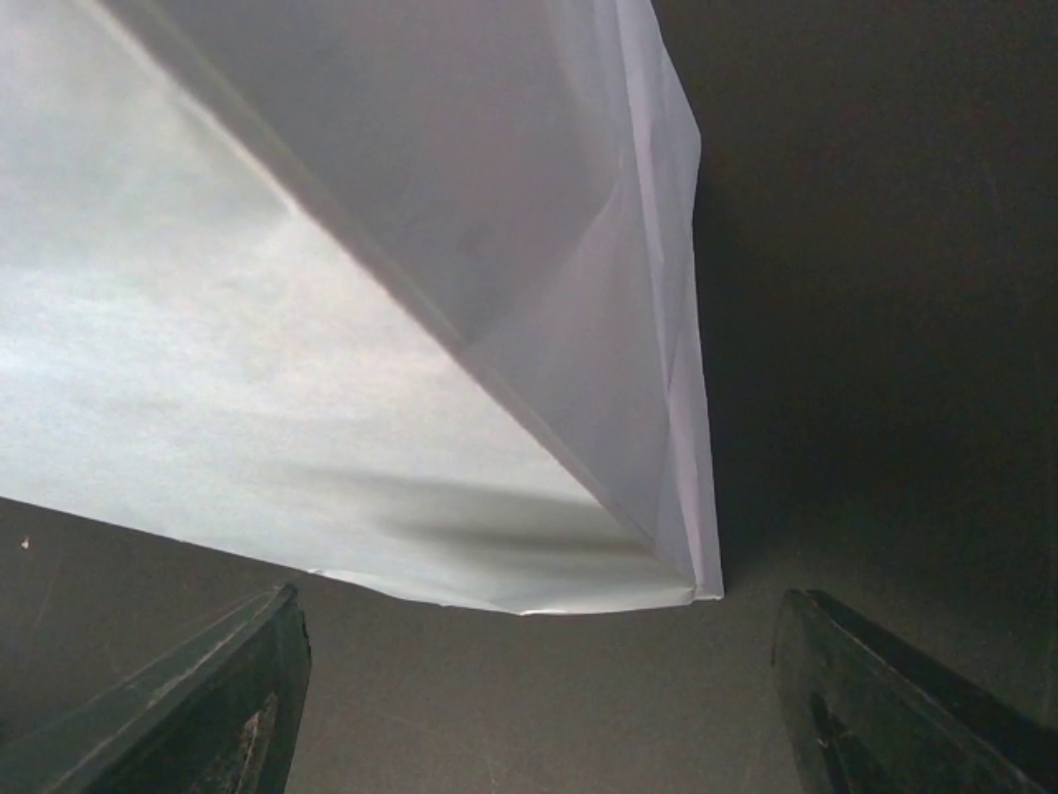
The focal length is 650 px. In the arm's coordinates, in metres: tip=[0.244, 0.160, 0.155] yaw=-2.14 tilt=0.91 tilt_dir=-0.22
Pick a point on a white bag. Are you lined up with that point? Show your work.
White bag: pixel (333, 331)
Where the gripper would land if lowered vertically: (719, 644)
Offset right in the image ≈ 0.012 m, ignoring height (the point only appears left of the landing spot because of the viewpoint)
Offset up in the image ≈ 0.016 m
Image right, in the arm's axes = (cos(yaw), sin(yaw)) = (cos(-2.14), sin(-2.14)) = (-0.539, -0.842)
Image up, in the arm's axes = (-sin(yaw), cos(yaw)) = (0.842, -0.539)
Move = offset right × image right + offset up × image up = 0.012 × (-0.539, -0.842) + 0.016 × (0.842, -0.539) = (0.007, -0.019) m
New position = tip + move = (0.244, 0.160) + (0.007, -0.019) = (0.251, 0.141) m
Length of the move = √(0.007² + (-0.019)²) = 0.02025 m
Lined up (within 0.02 m)? 0.02025 ≥ 0.02, so no
